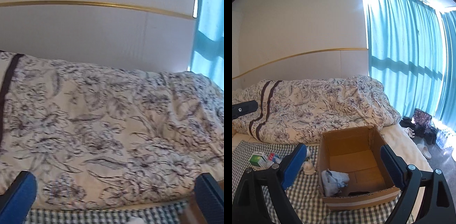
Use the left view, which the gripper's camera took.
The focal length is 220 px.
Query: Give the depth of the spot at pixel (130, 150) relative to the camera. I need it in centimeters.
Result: I'd say 68.3 cm.
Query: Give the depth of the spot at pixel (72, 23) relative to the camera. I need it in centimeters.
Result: I'd say 114.6 cm.
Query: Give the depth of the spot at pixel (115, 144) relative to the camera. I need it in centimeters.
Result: I'd say 69.5 cm.
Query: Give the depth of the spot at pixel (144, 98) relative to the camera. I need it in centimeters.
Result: I'd say 81.5 cm.
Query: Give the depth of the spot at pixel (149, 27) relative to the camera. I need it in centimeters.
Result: I'd say 121.0 cm.
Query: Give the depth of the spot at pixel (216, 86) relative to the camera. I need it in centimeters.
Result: I'd say 100.5 cm.
